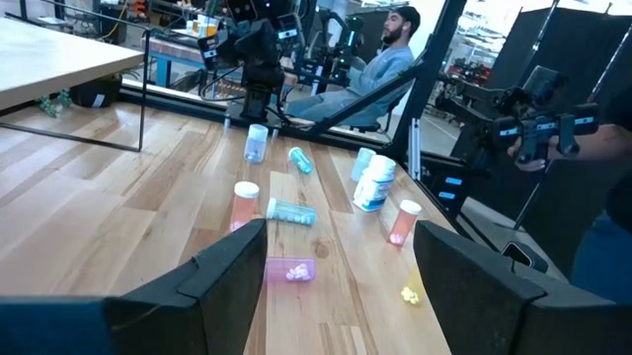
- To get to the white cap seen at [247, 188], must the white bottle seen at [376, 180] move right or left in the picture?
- Left
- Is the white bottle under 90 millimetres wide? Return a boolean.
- True
